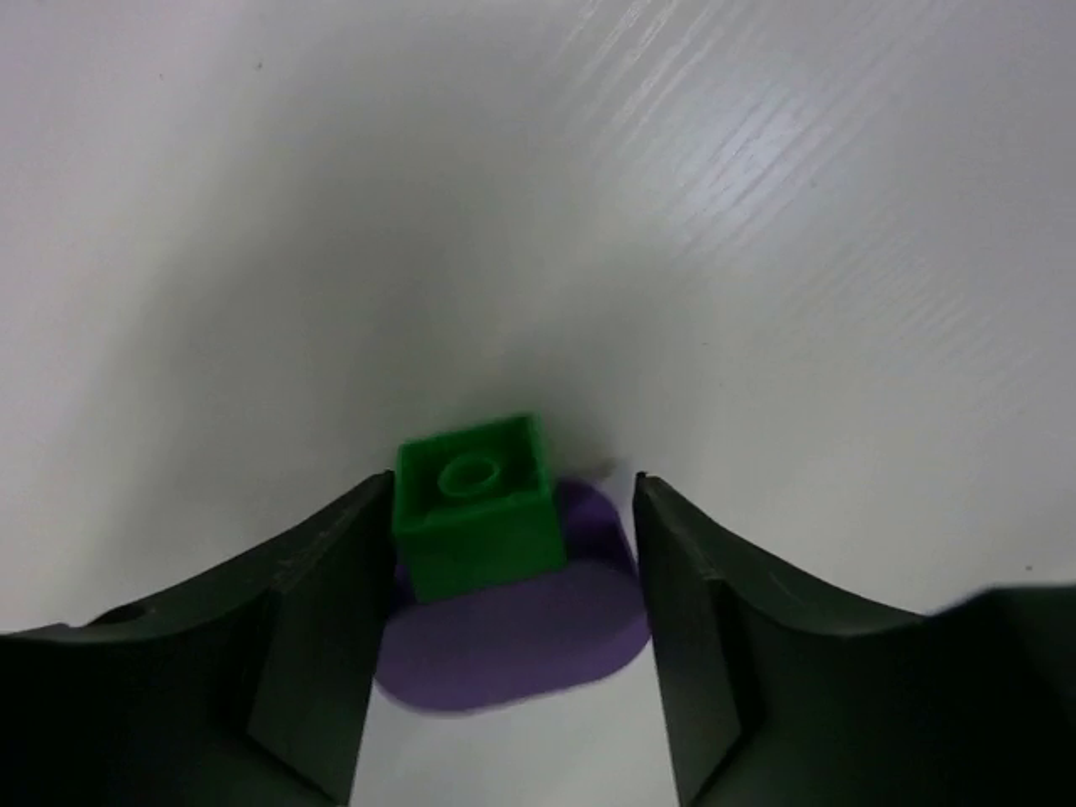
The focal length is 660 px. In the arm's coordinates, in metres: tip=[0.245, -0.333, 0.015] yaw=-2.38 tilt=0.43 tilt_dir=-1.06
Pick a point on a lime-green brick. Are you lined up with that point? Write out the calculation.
Lime-green brick: pixel (476, 525)
Going straight down, the gripper lands at: (514, 486)
Gap right in the picture ≈ -0.009 m
Gap up in the picture ≈ 0.010 m, after correcting for the viewing angle (in raw pixels, the point is below the landing spot)
Picture right, in the arm's axes = (cos(yaw), sin(yaw)) = (cos(-2.38), sin(-2.38)) = (-0.724, -0.690)
Picture up, in the arm's axes = (-sin(yaw), cos(yaw)) = (0.690, -0.724)
Move = gap right · picture right + gap up · picture up = -0.009 · (-0.724, -0.690) + 0.010 · (0.690, -0.724) = (0.013, -0.001) m
New position = tip + move = (0.245, -0.333) + (0.013, -0.001) = (0.258, -0.334) m
Distance to move = √(0.013² + (-0.001)²) = 0.013 m
Lined up (within 0.02 m)? 0.013 < 0.02, so yes
